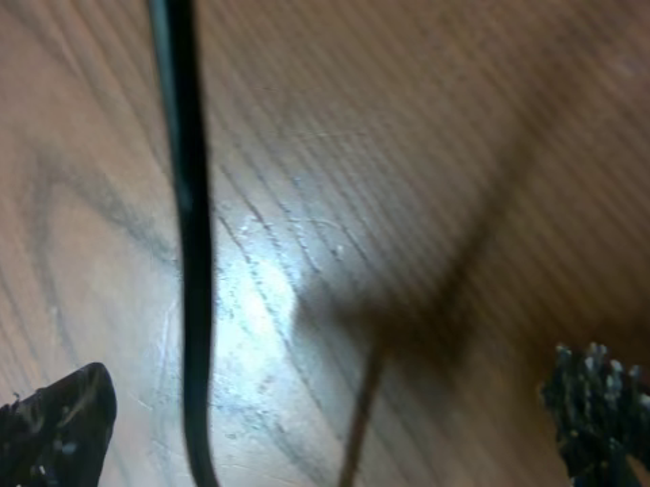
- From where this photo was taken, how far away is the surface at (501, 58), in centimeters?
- Somewhere near 11.8 centimeters.
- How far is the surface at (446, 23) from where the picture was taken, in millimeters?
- Close to 122 millimeters.
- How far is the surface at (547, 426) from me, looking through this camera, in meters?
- Roughly 0.119 meters.
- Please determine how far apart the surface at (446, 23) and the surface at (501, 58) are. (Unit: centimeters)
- 1.8 centimeters or so.
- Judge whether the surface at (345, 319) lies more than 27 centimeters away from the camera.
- no
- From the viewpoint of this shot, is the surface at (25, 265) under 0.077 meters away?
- no
